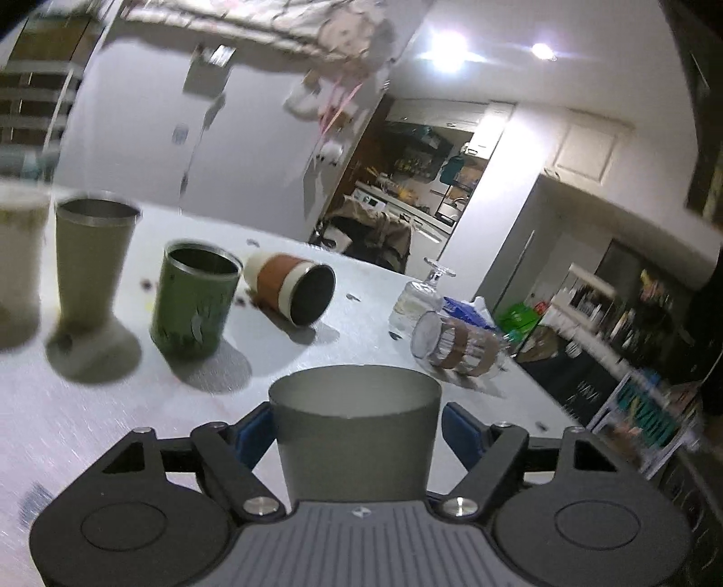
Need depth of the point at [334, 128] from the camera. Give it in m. Somewhere near 1.126 m.
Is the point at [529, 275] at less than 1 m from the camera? No
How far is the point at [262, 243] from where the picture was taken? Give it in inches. The depth is 24.7 in.
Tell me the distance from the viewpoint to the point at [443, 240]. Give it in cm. About 219.4 cm from the camera.
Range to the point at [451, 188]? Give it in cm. 220.1 cm.
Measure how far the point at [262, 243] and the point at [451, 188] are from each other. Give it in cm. Close to 197.3 cm.
